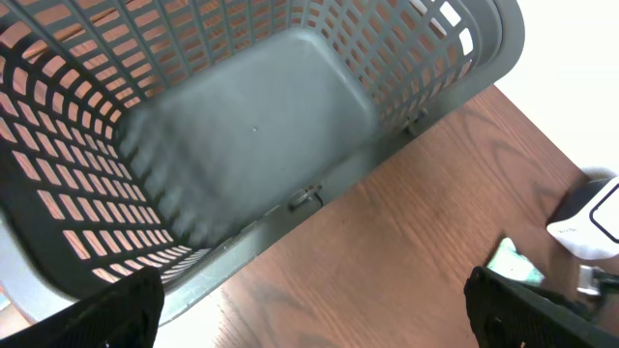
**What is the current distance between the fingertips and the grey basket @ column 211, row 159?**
Estimated at 41.6 cm.

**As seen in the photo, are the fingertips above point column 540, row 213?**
No.

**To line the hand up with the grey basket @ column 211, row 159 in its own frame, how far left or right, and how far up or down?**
You'd move 15.3 cm left and 11.9 cm down.

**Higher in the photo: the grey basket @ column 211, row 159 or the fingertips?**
In the photo, the grey basket @ column 211, row 159 appears higher than the fingertips.

